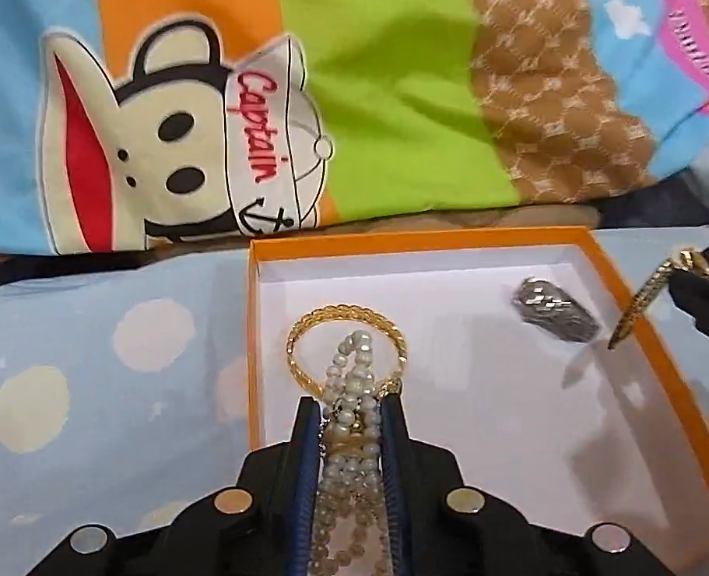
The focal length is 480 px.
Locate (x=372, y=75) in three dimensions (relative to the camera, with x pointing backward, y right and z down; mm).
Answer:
(-335, 14, -159)

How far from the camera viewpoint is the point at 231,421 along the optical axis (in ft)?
0.688

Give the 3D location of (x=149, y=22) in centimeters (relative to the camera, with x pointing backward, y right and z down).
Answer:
(-26.3, -13.6, -17.6)

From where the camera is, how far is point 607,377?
23.3 centimetres

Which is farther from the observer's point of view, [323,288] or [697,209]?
[697,209]

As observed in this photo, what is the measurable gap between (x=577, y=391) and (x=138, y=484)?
219 mm

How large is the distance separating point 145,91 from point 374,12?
17.1 cm

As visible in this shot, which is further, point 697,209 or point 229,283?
point 697,209

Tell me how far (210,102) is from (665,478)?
1.166 ft

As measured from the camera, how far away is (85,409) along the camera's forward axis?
0.207 meters

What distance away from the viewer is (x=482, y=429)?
213 mm

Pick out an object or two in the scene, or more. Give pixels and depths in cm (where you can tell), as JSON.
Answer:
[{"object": "bunched pearl necklace", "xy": [349, 512]}, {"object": "orange box", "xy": [684, 400], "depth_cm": 19.4}]

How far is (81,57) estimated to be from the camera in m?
0.238

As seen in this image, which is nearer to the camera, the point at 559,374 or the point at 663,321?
the point at 559,374

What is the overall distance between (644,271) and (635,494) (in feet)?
0.552

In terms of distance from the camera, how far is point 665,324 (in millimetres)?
259

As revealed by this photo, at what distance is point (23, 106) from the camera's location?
261 millimetres

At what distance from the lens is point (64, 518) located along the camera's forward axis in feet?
0.550
